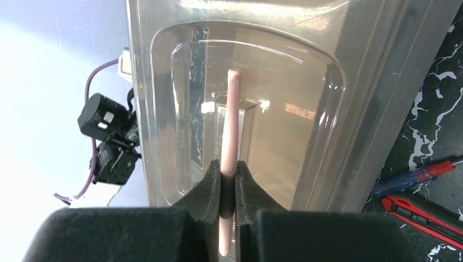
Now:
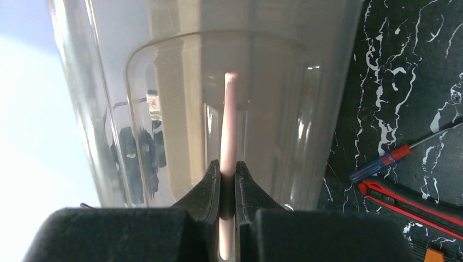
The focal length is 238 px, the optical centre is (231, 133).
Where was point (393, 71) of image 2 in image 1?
[439, 76]
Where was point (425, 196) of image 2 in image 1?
[461, 217]
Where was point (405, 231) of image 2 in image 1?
[432, 252]
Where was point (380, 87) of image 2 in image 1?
[420, 93]
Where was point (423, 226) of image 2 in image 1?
[456, 250]
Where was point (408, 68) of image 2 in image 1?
[459, 73]
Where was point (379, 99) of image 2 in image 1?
[416, 106]
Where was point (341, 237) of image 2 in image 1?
on the gripper
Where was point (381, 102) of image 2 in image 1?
[419, 110]
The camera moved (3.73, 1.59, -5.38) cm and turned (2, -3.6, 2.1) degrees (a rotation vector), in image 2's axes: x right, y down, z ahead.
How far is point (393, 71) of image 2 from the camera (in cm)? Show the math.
In image 1: (439, 76)
Lens distortion: small
Without the rotation = (439, 76) rotated by (-2, 3.6, -2.1) degrees = (463, 73)
Parallax in x = 463 - 393 = 70 px
Pixels from centre = 463 - 231 = 232 px
Depth = (focal length · move right - pixels from centre · move ahead) / parallax = (238 · 3.73 - 232 · (-5.38)) / 70 = (887.74 - (-1248.16)) / 70 = 2135.9 / 70 = 30.5 cm
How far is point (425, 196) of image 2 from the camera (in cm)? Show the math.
In image 1: (461, 217)
Lens distortion: small
Without the rotation = (461, 217) rotated by (-2, 3.6, -2.1) degrees = (499, 223)
Parallax in x = 499 - 425 = 74 px
Pixels from centre = 499 - 231 = 268 px
Depth = (focal length · move right - pixels from centre · move ahead) / parallax = (238 · 3.73 - 268 · (-5.38)) / 74 = (887.74 - (-1441.84)) / 74 = 2329.58 / 74 = 31.5 cm
